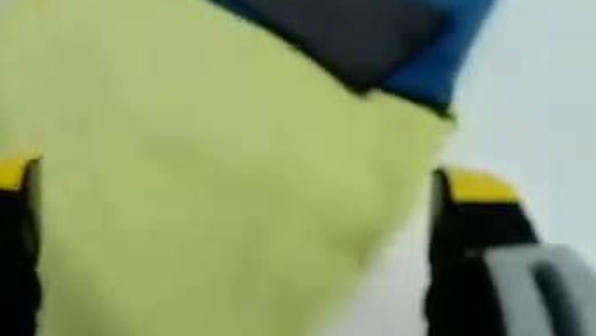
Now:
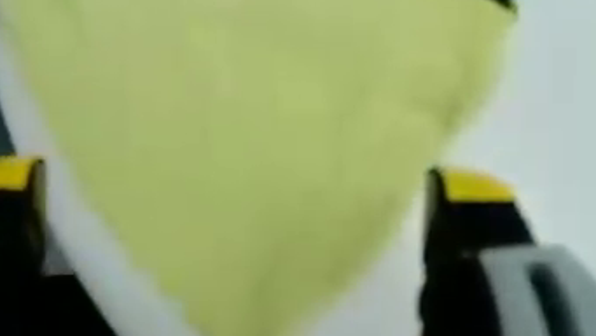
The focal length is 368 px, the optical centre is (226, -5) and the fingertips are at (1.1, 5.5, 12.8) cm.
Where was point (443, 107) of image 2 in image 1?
[357, 243]
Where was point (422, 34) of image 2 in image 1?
[338, 160]
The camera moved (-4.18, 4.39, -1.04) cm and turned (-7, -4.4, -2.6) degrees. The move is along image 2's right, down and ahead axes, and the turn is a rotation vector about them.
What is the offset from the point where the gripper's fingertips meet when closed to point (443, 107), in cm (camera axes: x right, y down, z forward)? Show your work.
Same point in image 1: (357, 243)
Lens distortion: too large to triangulate
Depth by eye ≈ 15.1 cm
Right of the camera ≈ 10.5 cm
Down from the camera ≈ 5.5 cm
From the fingertips = (right, down, depth) - fingertips = (10.5, 5.5, 15.1) - (1.1, 5.5, 12.8) = (9.4, 0.0, 2.3) cm
If I closed now, would that point be between the fingertips? no
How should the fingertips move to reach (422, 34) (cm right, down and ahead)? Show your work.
Same point in image 1: (338, 160)
Lens distortion: too large to triangulate
Depth by eye ≈ 18.1 cm
Right of the camera ≈ 10.7 cm
Down from the camera ≈ 2.1 cm
From the fingertips = (right, down, depth) - fingertips = (10.7, 2.1, 18.1) - (1.1, 5.5, 12.8) = (9.6, -3.4, 5.3) cm
If I closed now, would that point be between the fingertips? no
